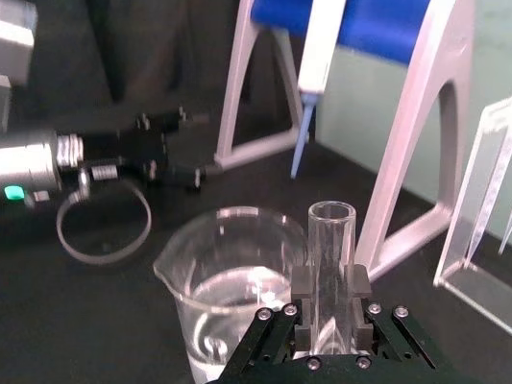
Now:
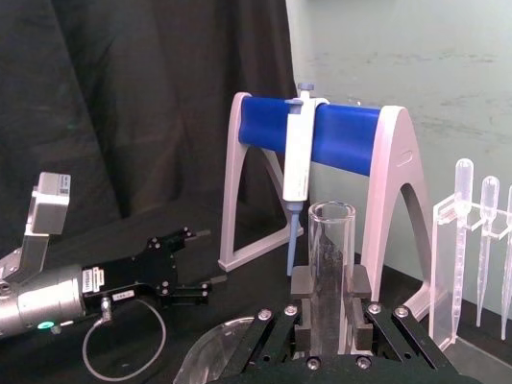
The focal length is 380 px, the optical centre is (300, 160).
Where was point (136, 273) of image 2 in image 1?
[121, 149]
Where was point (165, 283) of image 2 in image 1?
[153, 164]
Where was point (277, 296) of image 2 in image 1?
[275, 198]
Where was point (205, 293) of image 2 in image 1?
[197, 182]
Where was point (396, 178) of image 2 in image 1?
[441, 70]
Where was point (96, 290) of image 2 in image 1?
[73, 162]
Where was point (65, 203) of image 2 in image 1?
[28, 42]
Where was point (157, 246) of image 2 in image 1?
[145, 122]
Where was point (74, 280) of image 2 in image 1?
[46, 145]
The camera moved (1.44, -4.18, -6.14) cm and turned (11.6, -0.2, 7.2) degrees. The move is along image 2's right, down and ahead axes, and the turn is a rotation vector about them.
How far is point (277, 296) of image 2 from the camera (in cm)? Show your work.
Match in image 1: (275, 198)
Lens distortion: small
With the camera's turn undone = (275, 198) rotated by (-11.6, 0.2, -7.2) degrees = (285, 281)
Disparity in y = 281 - 296 = -15 px
Pixels from centre = 281 - 160 = 121 px
Depth = (focal length × move down - pixels from centre × move ahead) / disparity = (380 × (-4.18) - 121 × (-6.14)) / (-15) = (-1588.4 - (-742.94)) / (-15) = -845.46 / (-15) = 56.4 cm
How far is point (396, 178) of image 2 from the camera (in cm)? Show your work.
Match in image 1: (441, 70)
Lens distortion: small
With the camera's turn undone = (441, 70) rotated by (-11.6, 0.2, -7.2) degrees = (431, 132)
Disparity in y = 132 - 178 = -46 px
Pixels from centre = 132 - 160 = -28 px
Depth = (focal length × move down - pixels from centre × move ahead) / disparity = (380 × (-4.18) - (-28) × (-6.14)) / (-46) = (-1588.4 - 171.92) / (-46) = -1760.32 / (-46) = 38.3 cm
